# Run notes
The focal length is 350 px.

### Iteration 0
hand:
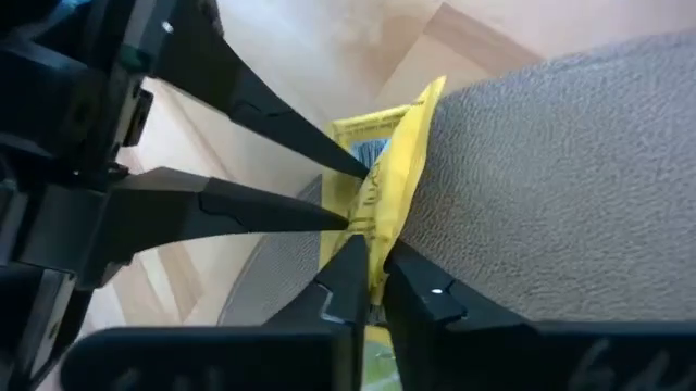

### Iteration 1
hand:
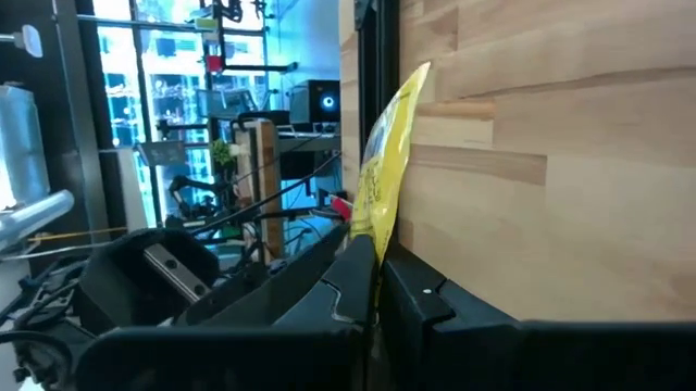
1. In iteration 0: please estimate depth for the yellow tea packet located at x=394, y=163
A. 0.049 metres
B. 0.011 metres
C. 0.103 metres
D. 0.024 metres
C
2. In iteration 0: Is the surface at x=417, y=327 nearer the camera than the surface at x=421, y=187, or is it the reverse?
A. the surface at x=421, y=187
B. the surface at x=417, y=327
B
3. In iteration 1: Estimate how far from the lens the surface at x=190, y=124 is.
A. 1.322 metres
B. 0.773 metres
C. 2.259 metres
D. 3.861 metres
D
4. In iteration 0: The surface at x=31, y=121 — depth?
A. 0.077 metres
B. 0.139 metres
A
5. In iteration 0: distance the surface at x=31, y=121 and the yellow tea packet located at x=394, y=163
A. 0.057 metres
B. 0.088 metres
B
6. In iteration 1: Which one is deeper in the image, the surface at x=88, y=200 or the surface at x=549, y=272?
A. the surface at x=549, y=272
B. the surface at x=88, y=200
B
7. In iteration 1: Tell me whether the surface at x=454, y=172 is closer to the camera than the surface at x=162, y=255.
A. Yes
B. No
B
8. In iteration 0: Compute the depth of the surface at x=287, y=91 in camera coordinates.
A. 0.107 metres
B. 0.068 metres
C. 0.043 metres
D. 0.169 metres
D
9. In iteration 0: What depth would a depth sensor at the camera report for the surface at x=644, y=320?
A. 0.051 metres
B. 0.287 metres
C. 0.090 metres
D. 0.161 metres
C
